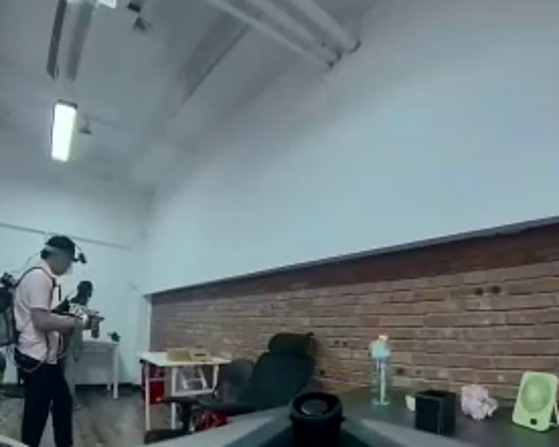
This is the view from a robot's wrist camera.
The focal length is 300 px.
Which is the closer of the two, point x=193, y=365 or point x=331, y=286? Answer in a sentence.

Of point x=331, y=286 and point x=193, y=365, the one nearer the lens is point x=331, y=286.

camera-to-point x=201, y=199 minus camera-to-point x=321, y=67? [m] A rough figure will do. Answer in a sentence.

The depth offset of point x=201, y=199 relative to point x=321, y=67 is 1.2 metres.

Tell me: point x=92, y=138 or point x=478, y=306, which is nearer the camera? Answer in a sentence.

Of point x=92, y=138 and point x=478, y=306, the shallower in depth is point x=478, y=306.

If I'm looking through this camera, how far away is point x=404, y=259? [m] A rough figure will do. Answer in a sentence.

Seen from the camera, point x=404, y=259 lies at a depth of 1.4 metres.

What distance separates point x=92, y=138 from point x=193, y=365? [m] A rough figure will do. Tell me briefly.

The Euclidean distance from point x=92, y=138 to point x=193, y=365 measures 3.2 metres.

